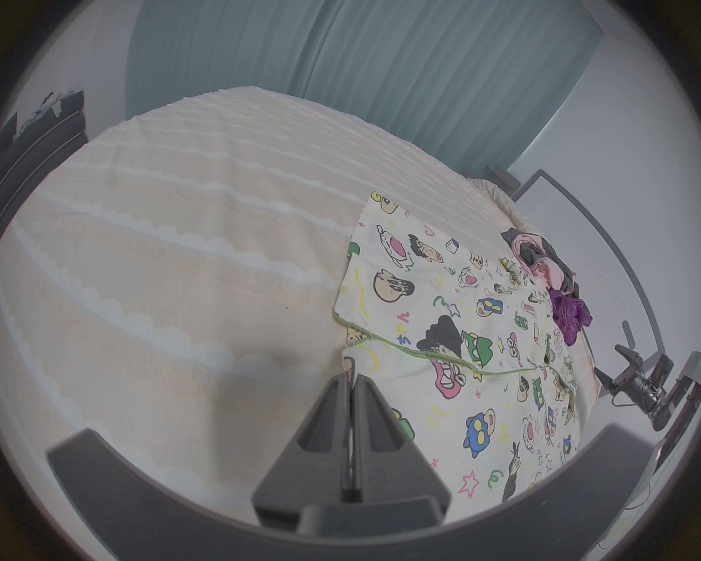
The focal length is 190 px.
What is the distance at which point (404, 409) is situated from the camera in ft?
0.356

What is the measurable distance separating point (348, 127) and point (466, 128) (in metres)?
1.108

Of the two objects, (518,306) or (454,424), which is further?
(518,306)

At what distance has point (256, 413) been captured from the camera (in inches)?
3.42

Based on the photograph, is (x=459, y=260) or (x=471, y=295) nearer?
(x=471, y=295)

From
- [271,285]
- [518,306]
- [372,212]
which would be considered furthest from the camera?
[518,306]

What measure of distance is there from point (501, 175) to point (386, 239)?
1.828 meters

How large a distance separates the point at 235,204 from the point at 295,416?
0.623ft

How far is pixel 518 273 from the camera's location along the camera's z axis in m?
0.343

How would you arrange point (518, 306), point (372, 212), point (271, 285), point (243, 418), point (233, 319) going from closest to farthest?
point (243, 418), point (233, 319), point (271, 285), point (372, 212), point (518, 306)

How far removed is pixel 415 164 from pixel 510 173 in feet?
4.816

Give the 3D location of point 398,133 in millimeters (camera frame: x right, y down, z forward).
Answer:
(338, -1013, 1085)

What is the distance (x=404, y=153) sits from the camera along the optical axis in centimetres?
63.7

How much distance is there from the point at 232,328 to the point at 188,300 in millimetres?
37

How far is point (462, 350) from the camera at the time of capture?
15.7 cm

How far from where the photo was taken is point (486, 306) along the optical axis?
22.9 centimetres

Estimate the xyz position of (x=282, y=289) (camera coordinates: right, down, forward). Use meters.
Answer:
(-0.050, 0.006, 0.138)

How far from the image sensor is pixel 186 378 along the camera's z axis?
8.0 centimetres

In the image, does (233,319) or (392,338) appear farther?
(392,338)

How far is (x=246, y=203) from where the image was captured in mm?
172

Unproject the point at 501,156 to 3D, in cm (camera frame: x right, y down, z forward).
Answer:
(134.7, -109.6, 119.8)

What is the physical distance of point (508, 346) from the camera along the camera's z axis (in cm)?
19.9

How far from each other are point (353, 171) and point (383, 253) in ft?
0.689
